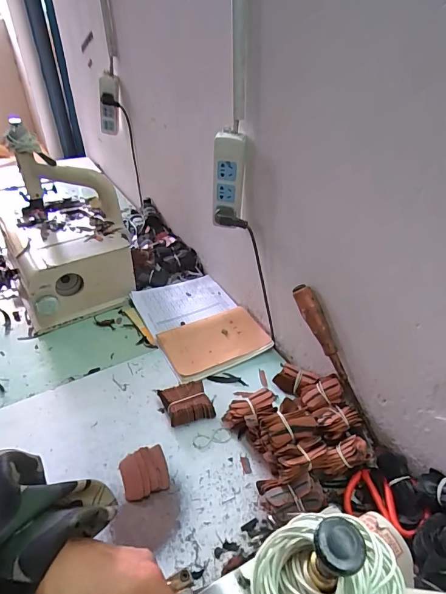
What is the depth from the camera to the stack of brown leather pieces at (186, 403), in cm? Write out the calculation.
Edges: (164, 409), (209, 398)
Actual span across the view ≈ 8.0 cm
Apparent span = √((209 − 164)² + (409 − 398)²) = 46 px
Focal length ≈ 380 px
Distance from the camera = focal length × actual span ÷ apparent span = 380 × 8.0 ÷ 46 = 66.1 cm
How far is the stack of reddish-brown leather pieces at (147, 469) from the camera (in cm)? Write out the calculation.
Edges: (138, 449), (149, 497)
Actual span across the view ≈ 7.4 cm
Apparent span = √((149 − 138)² + (497 − 449)²) = 49 px
Distance from the camera = focal length × actual span ÷ apparent span = 380 × 7.4 ÷ 49 = 57.4 cm
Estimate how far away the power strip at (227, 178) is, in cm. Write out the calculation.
Edges: (224, 130), (222, 224)
Actual span across the view ≈ 17.1 cm
Apparent span = √((224 − 222)² + (224 − 130)²) = 94 px
Distance from the camera = focal length × actual span ÷ apparent span = 380 × 17.1 ÷ 94 = 69.1 cm
